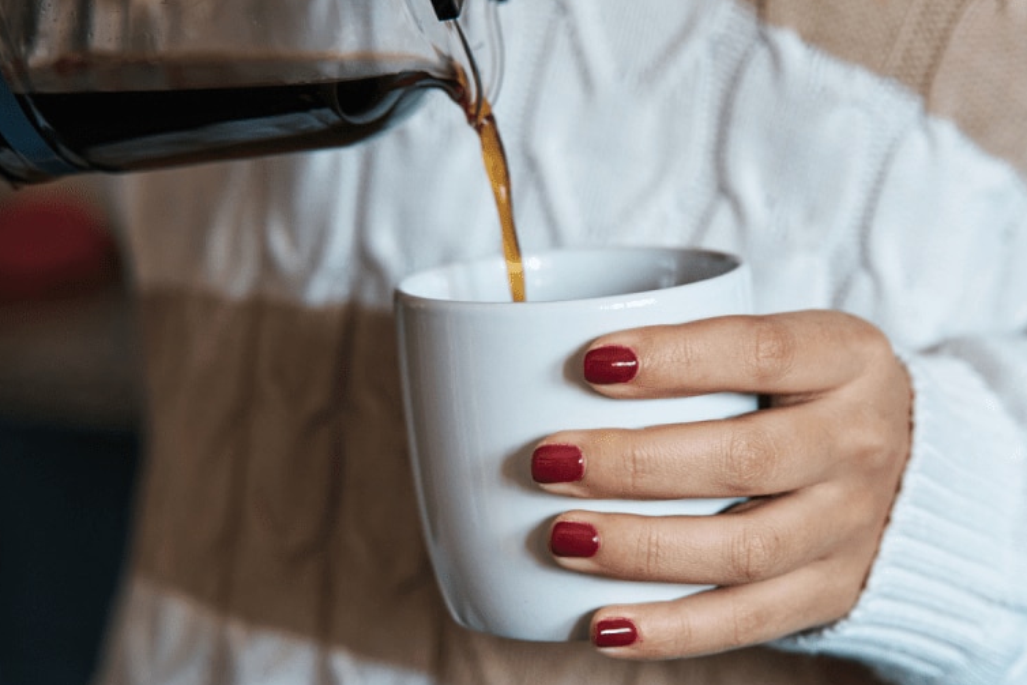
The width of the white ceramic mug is eight centimetres.
